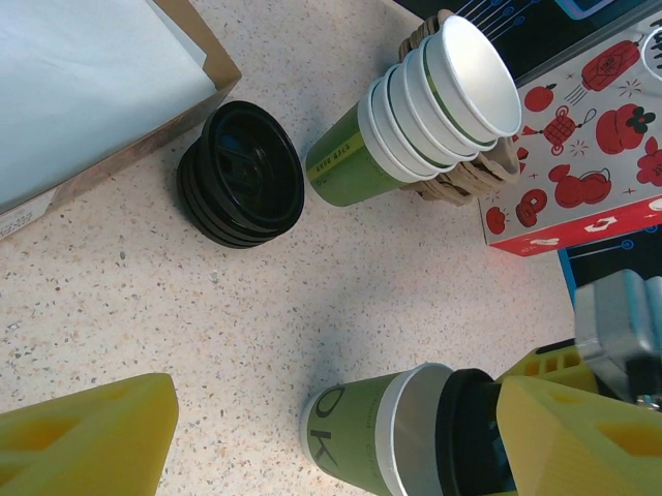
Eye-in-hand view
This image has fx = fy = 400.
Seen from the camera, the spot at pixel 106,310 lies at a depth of 24.7 centimeters.
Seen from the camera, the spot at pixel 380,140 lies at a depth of 28.8 centimeters.
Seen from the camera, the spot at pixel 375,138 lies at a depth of 29.2 centimeters.
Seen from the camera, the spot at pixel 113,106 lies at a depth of 26.3 centimeters.
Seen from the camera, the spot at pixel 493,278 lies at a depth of 54.8 centimeters.
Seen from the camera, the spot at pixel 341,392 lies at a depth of 29.4 centimeters.
